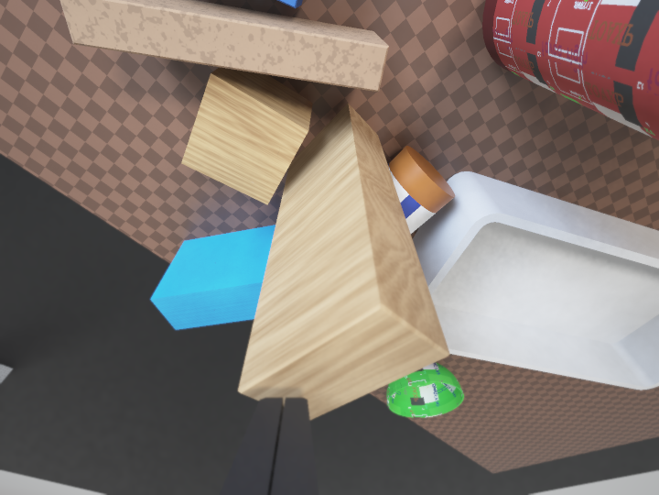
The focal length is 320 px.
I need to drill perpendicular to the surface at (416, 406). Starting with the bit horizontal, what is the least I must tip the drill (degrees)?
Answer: 12°.
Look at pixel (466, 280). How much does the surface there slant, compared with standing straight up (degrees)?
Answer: 90°.
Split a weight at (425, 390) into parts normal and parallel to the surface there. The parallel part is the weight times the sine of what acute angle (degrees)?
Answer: 52°.
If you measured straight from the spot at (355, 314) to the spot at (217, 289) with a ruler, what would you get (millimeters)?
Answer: 159mm.
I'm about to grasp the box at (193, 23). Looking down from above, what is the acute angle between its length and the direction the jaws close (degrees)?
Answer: 7°.
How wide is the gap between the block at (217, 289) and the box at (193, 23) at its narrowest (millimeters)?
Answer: 121mm.
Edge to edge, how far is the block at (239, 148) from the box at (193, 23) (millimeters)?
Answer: 5mm.
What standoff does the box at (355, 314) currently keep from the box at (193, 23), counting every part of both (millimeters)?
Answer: 21mm.
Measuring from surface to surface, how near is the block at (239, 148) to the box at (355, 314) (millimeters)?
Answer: 5mm.
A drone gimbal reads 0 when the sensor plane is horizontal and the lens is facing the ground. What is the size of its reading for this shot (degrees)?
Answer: 39°.
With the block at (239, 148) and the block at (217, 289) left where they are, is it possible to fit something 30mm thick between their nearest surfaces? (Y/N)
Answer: Y.
